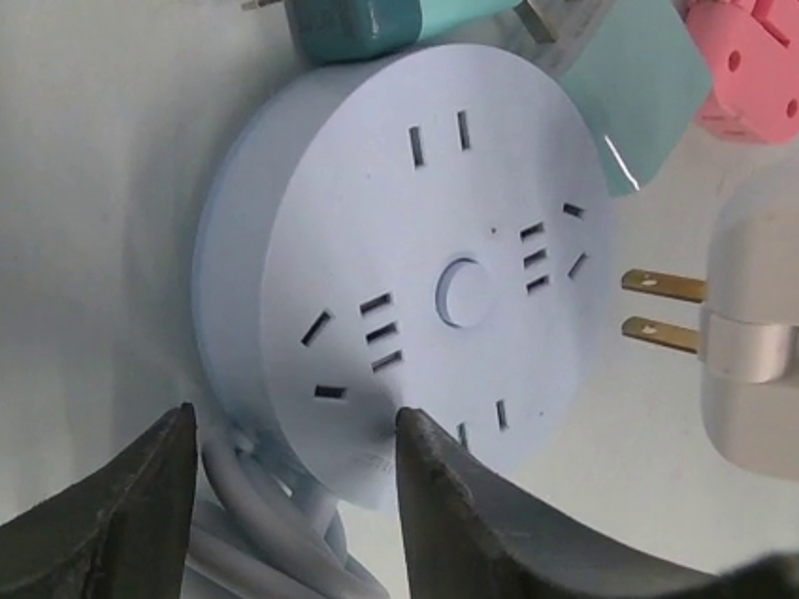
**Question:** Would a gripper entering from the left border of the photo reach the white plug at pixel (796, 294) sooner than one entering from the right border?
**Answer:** No.

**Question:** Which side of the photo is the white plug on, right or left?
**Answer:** Right.

